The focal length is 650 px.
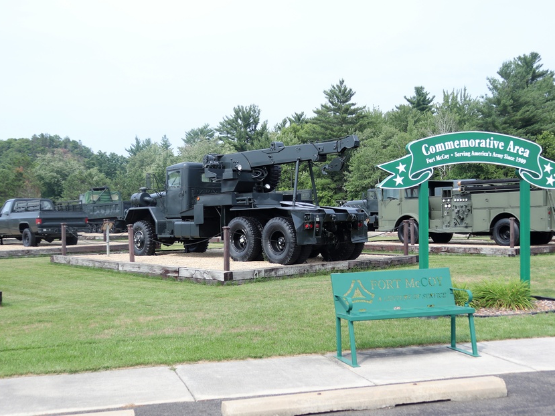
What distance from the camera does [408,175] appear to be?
8924 mm

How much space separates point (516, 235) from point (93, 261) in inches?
474

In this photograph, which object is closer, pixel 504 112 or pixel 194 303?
pixel 194 303

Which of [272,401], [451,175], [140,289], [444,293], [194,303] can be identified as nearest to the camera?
[272,401]

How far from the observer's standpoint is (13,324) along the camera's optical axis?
27.3 feet

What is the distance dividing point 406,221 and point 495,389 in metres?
12.0

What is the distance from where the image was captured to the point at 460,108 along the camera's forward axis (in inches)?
2443

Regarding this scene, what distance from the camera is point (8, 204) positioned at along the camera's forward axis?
25.4 metres

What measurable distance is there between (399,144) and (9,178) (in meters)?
39.1

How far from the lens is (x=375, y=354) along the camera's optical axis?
263 inches

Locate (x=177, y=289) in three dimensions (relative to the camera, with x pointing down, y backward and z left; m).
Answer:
(1.48, -11.79, 1.81)

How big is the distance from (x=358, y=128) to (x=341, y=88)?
3.72 metres

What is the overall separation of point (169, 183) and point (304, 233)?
5.26 metres

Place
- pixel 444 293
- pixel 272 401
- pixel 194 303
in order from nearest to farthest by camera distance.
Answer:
1. pixel 272 401
2. pixel 444 293
3. pixel 194 303

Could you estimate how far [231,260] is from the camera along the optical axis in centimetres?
1595

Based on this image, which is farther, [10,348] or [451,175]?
[451,175]

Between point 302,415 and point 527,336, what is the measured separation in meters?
3.63

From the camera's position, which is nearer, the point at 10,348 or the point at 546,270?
the point at 10,348

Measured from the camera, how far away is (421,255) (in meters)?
8.70

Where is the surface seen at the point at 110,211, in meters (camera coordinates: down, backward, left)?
(0.15, -32.47, 8.28)

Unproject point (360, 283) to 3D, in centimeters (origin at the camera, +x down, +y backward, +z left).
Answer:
(78, -665, -85)

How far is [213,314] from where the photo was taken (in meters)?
8.97

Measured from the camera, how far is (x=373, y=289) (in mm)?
6688
